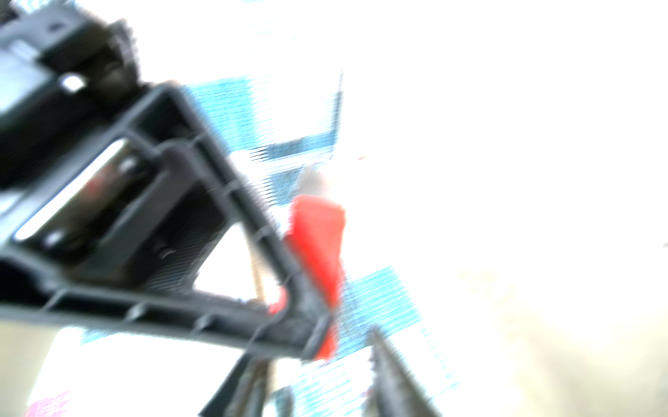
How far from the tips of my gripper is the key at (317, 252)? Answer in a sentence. Measured from the fingertips, the key at (317, 252) is 3.8cm away.
